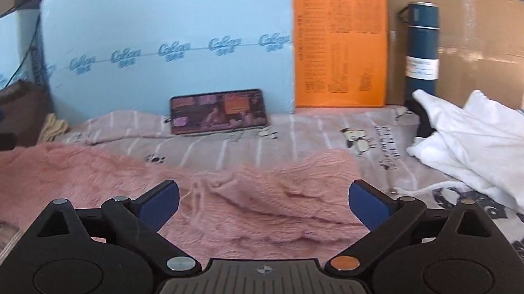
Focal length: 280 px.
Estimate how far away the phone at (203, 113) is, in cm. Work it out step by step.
True size: about 16.0 cm
Endpoints: (169, 117), (265, 107)
Apparent size = sqrt((265 - 169)^2 + (117 - 107)^2) = 97 px
Distance from the camera = focal length * true size / apparent size = 280 * 16.0 / 97 = 46.2 cm
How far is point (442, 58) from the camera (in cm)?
49.2
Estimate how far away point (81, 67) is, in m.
0.41
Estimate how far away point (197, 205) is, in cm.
23.0
